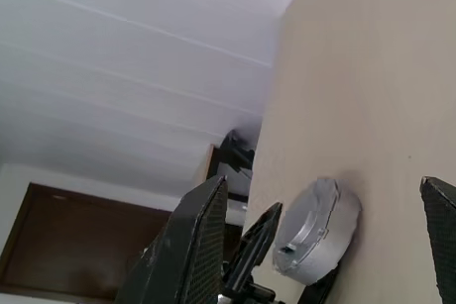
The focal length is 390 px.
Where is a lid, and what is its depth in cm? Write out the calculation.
Pixel: (303, 221)
Opposite edges: (275, 264), (335, 181)
Apparent size = sqrt((335 - 275)^2 + (264 - 181)^2) = 102 px
Actual size: about 8.4 cm
Depth = focal length * actual size / apparent size = 390 * 8.4 / 102 = 32.1 cm
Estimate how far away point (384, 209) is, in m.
0.272
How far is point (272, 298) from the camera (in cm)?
30.9
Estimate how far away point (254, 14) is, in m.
0.823
